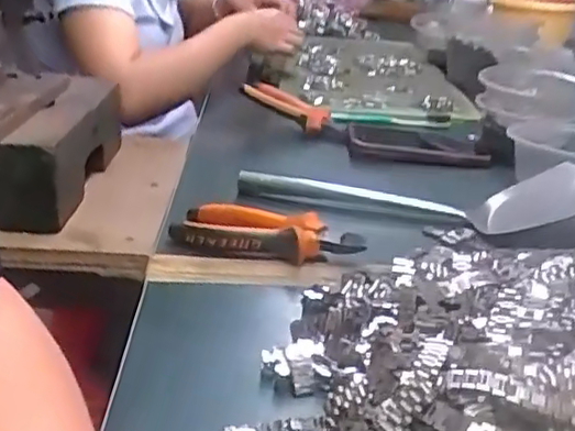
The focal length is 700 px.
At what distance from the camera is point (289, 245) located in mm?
544

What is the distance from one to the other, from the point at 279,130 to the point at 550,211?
40.8 cm

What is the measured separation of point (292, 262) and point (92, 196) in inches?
12.69

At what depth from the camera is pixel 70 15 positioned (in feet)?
3.71

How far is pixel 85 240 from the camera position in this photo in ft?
1.93

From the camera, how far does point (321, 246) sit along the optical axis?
1.785 feet

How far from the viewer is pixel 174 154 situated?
78.2 cm

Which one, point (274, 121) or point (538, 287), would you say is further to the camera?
point (274, 121)

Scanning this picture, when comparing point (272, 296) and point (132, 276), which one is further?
point (132, 276)

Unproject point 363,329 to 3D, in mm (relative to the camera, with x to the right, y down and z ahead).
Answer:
(47, 70, 435)

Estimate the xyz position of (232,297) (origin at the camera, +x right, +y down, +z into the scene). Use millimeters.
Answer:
(-40, 59, 506)

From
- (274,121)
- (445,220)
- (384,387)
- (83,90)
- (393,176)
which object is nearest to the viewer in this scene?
(384,387)

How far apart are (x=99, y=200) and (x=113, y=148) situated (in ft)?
0.24

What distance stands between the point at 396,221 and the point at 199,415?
0.32 metres

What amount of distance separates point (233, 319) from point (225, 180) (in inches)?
30.22

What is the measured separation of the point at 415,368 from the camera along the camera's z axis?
36.1 cm

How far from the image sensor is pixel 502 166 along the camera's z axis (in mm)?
798

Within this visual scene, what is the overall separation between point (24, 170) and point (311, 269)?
0.25 metres

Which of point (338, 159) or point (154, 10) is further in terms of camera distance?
point (154, 10)

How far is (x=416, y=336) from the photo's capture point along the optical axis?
15.52 inches

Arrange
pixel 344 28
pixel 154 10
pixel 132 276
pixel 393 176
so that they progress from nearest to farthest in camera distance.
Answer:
pixel 132 276 → pixel 393 176 → pixel 154 10 → pixel 344 28

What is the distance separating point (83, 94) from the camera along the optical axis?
77.1cm

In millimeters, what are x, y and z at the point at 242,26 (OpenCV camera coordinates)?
(-77, -324, 1205)
